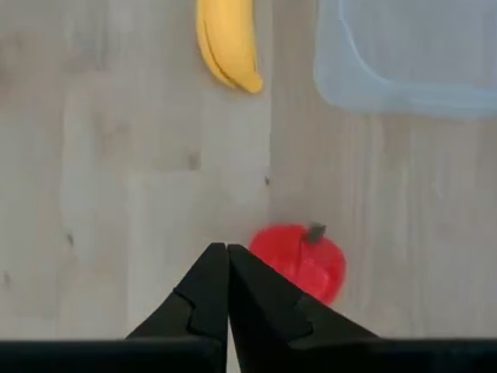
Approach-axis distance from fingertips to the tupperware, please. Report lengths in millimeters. 173
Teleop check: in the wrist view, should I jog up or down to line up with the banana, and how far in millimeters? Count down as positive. -68
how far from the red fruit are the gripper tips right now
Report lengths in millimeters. 113
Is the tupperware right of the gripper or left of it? right
